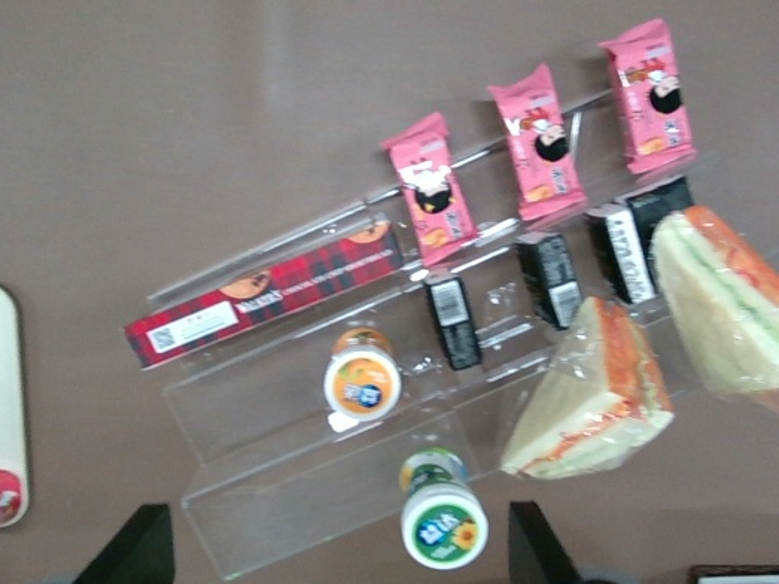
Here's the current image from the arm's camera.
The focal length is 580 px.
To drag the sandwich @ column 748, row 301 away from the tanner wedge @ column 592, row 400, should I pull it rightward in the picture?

yes

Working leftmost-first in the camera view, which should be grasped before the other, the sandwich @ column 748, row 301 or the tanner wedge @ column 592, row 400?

the tanner wedge

